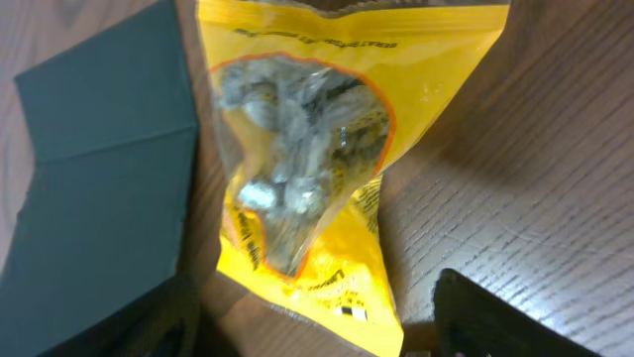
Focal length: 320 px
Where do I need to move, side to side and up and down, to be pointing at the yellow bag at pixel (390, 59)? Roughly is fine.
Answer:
Right 2 centimeters, up 6 centimeters.
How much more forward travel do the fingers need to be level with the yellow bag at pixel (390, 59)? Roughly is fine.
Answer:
~2 centimeters.
